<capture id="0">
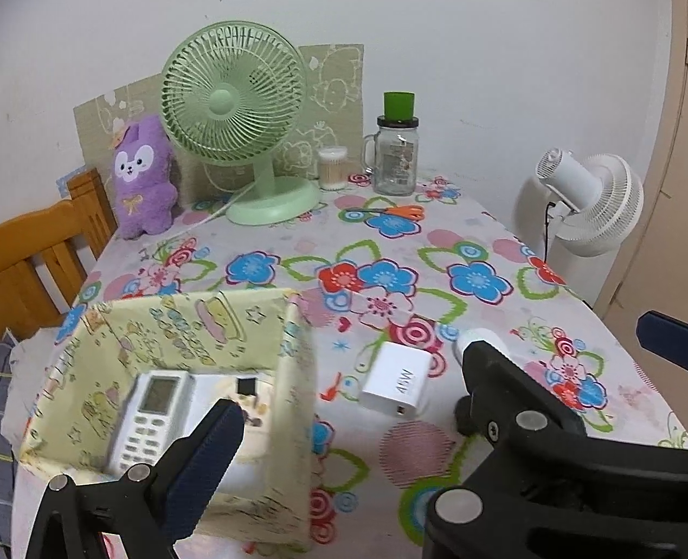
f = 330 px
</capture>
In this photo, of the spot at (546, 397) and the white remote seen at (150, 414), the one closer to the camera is the spot at (546, 397).
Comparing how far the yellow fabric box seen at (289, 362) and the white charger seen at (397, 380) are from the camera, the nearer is the yellow fabric box.
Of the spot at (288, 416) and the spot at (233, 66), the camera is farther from the spot at (233, 66).
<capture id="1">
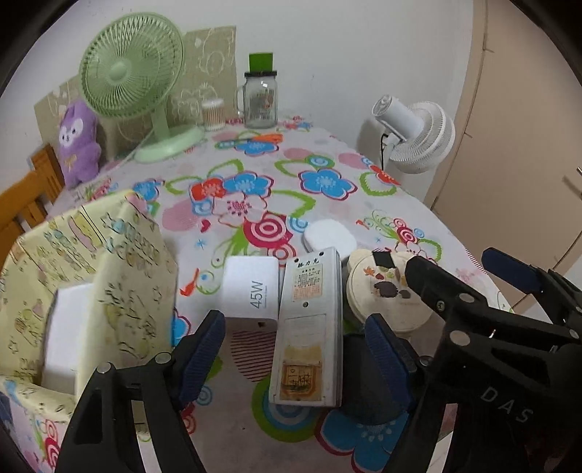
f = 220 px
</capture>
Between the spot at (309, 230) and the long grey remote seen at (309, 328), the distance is 4.1 inches.
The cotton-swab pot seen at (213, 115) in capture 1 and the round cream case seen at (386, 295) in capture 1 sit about 20.5 inches from each other.
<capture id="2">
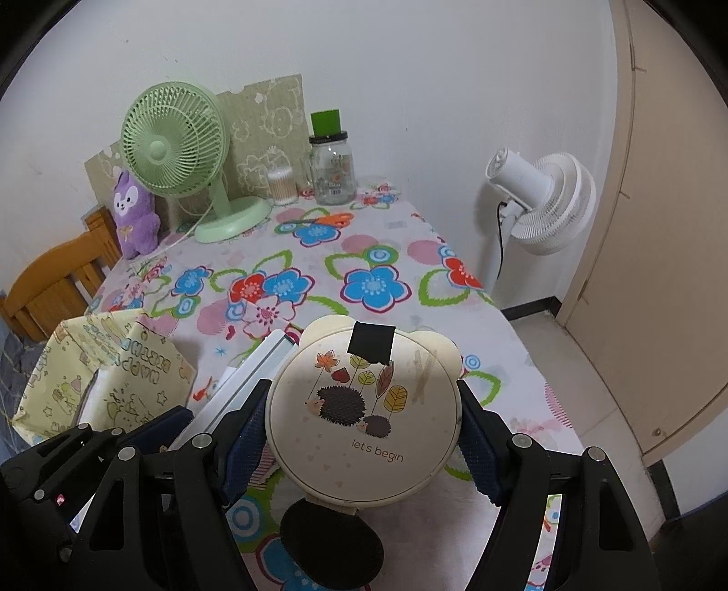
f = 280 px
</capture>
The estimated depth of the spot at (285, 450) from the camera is 3.4 inches.
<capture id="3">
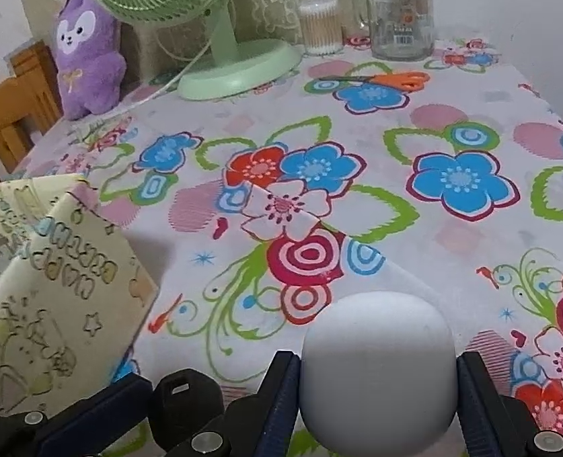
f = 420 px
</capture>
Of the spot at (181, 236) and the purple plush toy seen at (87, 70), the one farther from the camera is the purple plush toy seen at (87, 70).
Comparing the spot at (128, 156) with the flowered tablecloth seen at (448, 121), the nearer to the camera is the flowered tablecloth seen at (448, 121).
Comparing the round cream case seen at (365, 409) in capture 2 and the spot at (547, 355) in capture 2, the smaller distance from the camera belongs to the round cream case seen at (365, 409) in capture 2.
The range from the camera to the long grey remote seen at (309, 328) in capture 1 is 5.6 inches.
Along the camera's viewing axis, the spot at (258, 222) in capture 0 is 20.6 inches out.
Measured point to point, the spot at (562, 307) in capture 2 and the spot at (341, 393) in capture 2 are 55.2 inches apart.
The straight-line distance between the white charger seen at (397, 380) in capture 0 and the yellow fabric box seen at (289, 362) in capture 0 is 4.1 inches.
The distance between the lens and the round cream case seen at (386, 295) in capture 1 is 6.0 inches.
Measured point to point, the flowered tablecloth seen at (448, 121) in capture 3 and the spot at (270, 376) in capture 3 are 12.3 inches apart.
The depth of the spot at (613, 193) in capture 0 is 21.9 inches.
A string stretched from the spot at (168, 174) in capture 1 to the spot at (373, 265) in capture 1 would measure 13.7 inches.
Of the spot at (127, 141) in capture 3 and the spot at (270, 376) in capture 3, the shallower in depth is the spot at (270, 376) in capture 3.
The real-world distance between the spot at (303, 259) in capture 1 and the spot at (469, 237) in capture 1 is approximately 46.9 inches.
